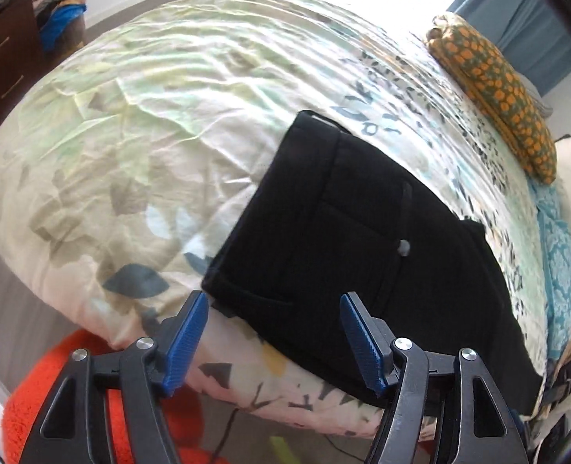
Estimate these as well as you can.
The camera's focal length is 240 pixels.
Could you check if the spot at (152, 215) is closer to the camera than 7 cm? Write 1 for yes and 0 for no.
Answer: 0
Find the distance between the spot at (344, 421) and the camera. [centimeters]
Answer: It's about 15.1 cm away.
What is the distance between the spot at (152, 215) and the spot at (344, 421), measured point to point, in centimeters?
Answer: That's roughly 22.4 cm.
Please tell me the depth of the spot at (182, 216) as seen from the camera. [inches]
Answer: Maybe 6.5 in.
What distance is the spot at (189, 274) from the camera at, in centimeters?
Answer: Around 15.1 cm.
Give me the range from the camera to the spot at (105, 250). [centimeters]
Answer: I'd estimate 13.5 cm.
